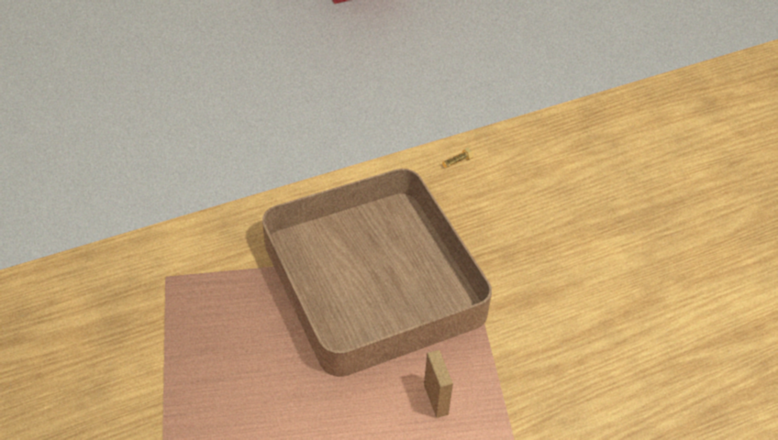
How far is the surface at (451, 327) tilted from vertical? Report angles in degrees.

0

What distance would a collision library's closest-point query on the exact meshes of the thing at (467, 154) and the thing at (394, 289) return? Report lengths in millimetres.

55

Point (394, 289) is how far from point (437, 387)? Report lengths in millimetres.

145

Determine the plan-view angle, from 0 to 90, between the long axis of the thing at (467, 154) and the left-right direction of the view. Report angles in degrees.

33

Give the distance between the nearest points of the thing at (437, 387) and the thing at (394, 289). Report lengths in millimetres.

36

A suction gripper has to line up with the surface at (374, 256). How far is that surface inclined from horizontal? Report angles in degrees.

0

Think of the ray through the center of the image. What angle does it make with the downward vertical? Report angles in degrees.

42

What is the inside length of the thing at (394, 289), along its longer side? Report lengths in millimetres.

185

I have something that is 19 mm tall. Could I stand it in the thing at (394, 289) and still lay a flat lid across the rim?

yes

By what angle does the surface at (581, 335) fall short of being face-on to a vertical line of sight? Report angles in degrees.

0

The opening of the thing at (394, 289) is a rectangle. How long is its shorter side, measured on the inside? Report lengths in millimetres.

167

